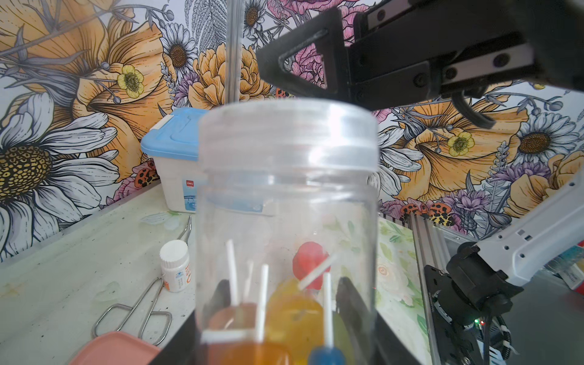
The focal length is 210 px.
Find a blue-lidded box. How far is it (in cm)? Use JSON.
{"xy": [171, 140], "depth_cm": 43.2}
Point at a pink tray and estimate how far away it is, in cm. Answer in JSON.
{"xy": [116, 347], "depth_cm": 29.4}
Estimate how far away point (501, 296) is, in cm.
32.9
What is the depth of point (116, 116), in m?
0.472
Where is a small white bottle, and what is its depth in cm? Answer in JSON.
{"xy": [175, 261], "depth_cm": 33.3}
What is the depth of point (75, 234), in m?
0.425
